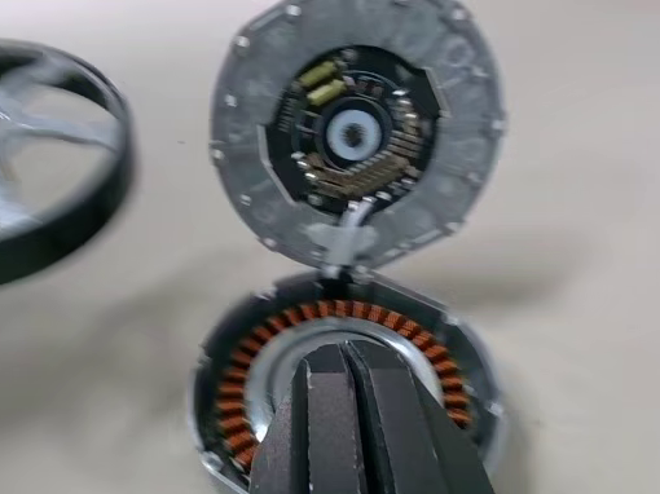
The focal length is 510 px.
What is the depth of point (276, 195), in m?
0.172
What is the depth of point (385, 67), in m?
0.154
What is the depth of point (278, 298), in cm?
18.0
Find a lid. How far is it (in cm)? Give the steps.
Position in the image: (359, 111)
Edges: (212, 133), (502, 133)
Size in pixels = 502 − 212 = 290 px
True size ≈ 9.1 cm
Distance from the camera = focal length × true size ÷ size in pixels = 510 × 9.1 ÷ 290 = 16.0 cm
